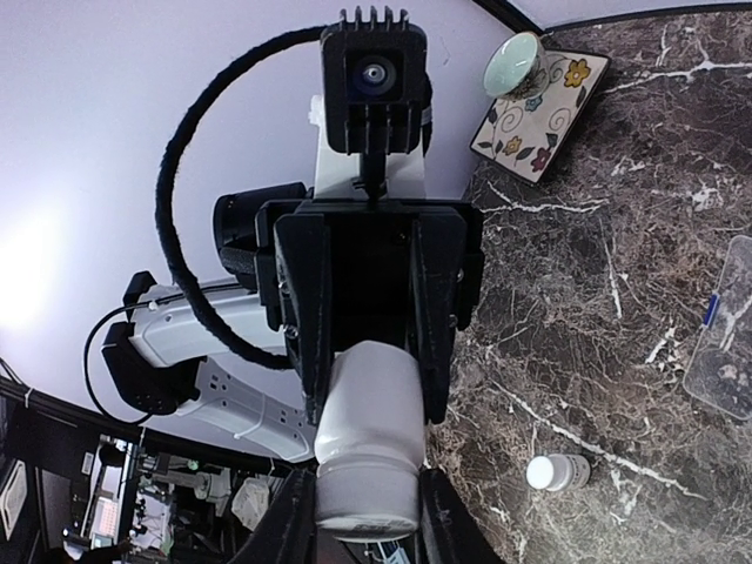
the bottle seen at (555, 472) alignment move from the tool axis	right by 6 inches and down by 7 inches
